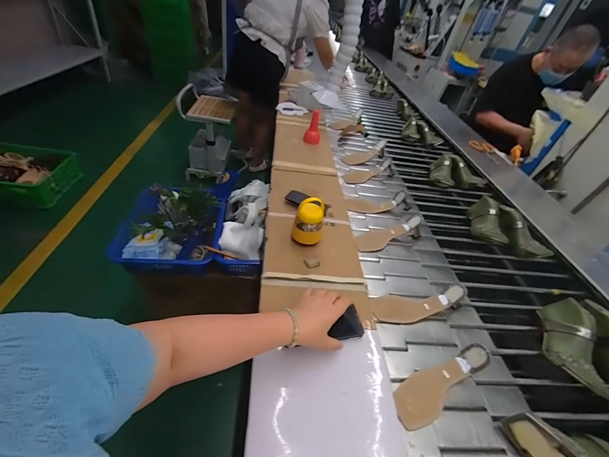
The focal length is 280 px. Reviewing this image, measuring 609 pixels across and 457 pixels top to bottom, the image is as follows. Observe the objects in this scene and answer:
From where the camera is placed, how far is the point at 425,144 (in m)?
1.44

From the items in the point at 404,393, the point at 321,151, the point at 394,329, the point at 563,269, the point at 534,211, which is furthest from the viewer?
the point at 534,211

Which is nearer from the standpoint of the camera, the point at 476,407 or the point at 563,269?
the point at 476,407

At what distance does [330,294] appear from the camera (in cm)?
54.5

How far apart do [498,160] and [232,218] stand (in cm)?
127.8

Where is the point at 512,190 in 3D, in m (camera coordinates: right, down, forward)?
(1.067, -0.192, 1.430)

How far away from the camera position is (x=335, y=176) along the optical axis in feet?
3.35

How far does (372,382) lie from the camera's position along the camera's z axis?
1.675 feet

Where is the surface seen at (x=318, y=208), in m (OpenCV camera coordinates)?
(0.035, -0.050, 0.702)

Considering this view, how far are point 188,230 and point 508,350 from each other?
3.102 feet

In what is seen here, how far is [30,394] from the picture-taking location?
0.557 feet

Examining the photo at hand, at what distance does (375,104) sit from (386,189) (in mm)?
1109

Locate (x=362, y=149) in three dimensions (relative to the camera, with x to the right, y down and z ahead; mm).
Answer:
(274, -375, 1317)

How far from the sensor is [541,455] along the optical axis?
1.500 feet

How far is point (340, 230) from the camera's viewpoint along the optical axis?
2.669 feet

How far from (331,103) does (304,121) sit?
5.99 inches

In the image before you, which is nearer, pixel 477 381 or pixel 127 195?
pixel 477 381

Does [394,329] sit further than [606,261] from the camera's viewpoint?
No

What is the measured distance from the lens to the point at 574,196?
1.16 m

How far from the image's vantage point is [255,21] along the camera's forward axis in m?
1.63

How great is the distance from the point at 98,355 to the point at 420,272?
74.9 centimetres

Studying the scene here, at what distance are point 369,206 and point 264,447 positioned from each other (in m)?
0.76

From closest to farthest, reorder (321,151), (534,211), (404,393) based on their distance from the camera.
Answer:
(404,393), (321,151), (534,211)
